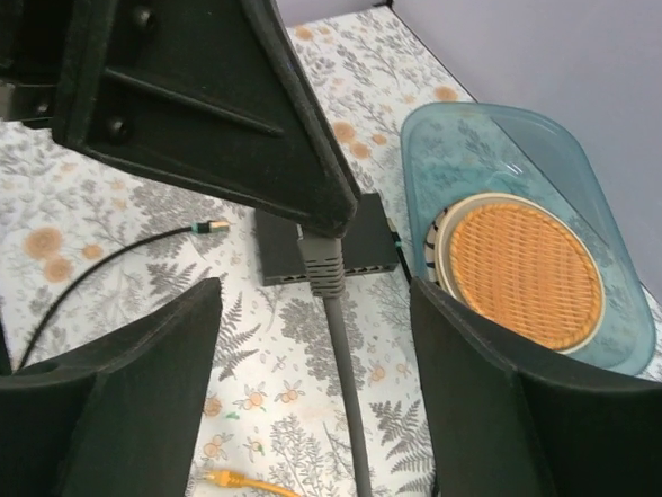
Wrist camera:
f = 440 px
Q: Which would a tape measure from the camera show a bigger reading for, the plug seen at (320, 262) or the wicker disc seen at (521, 273)?
A: The wicker disc
Q: Which way would a fan aimed from the wicker disc seen at (521, 273) at the switch seen at (373, 245) push the air, left or right as seen by the camera?
A: Left
Q: With col = int(2 * x / width), which index would the wicker disc seen at (521, 273) get, column 1 or column 0?
A: Column 1
